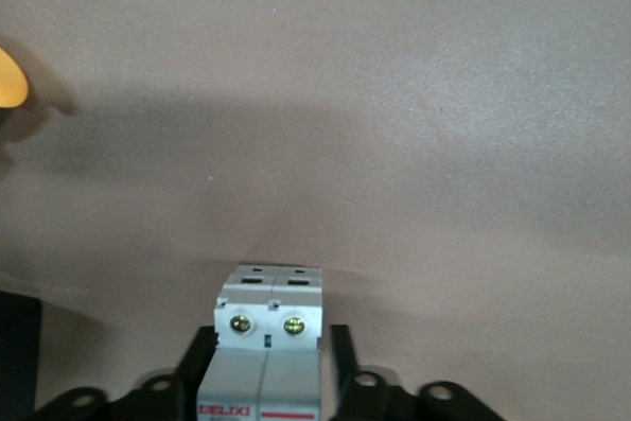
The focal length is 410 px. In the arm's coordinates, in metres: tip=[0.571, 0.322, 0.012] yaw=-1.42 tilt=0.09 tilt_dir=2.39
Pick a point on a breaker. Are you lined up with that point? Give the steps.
Breaker: pixel (259, 397)
Spot straight below the gripper: (273, 346)
Error right in the image ≈ 0.002 m
Error up in the image ≈ 0.011 m, after correcting for the viewing angle (in raw pixels, the point is below the landing spot)
Image right, in the arm's axes = (cos(yaw), sin(yaw)) = (cos(-1.42), sin(-1.42)) = (0.150, -0.989)
Image up, in the arm's axes = (-sin(yaw), cos(yaw)) = (0.989, 0.150)
Move = error right · image right + error up · image up = 0.002 · (0.150, -0.989) + 0.011 · (0.989, 0.150) = (0.011, 0.000) m
Goal = tip + move = (0.571, 0.322) + (0.011, 0.000) = (0.582, 0.322) m
Distance to move = √(0.011² + 0.000²) = 0.011 m
Lined up (within 0.02 m)? 0.011 < 0.02, so yes
